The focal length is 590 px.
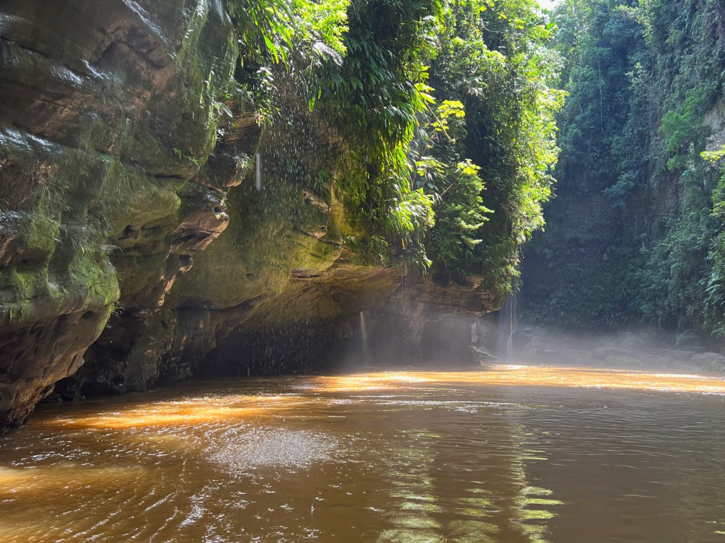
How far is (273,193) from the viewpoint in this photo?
1014 centimetres

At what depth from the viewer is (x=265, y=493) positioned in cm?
313

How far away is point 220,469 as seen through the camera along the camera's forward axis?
3671mm

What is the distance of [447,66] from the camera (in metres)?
17.5

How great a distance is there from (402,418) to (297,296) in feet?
28.5

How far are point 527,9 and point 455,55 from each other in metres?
4.55

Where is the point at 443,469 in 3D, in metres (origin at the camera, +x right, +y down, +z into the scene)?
(0.50, 1.21, 3.61)

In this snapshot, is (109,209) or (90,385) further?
(90,385)

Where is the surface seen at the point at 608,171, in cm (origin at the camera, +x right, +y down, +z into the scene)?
(1515, -615, 3613)

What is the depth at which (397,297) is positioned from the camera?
1815 centimetres

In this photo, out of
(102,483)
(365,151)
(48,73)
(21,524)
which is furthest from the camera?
(365,151)

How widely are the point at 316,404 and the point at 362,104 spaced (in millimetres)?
5670

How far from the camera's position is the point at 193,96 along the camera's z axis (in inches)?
246

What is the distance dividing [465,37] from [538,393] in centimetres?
1337

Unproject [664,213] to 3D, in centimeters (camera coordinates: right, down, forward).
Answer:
(1672, -322, 3241)

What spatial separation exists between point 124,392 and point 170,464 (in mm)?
5741

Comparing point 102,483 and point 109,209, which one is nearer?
point 102,483

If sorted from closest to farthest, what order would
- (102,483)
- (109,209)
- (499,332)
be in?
(102,483) < (109,209) < (499,332)

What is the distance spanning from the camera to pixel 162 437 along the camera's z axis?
4.84 meters

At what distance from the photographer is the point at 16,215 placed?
4417 millimetres

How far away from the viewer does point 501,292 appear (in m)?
19.6

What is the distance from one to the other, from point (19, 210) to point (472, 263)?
1516 centimetres

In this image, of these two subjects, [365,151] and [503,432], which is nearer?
[503,432]
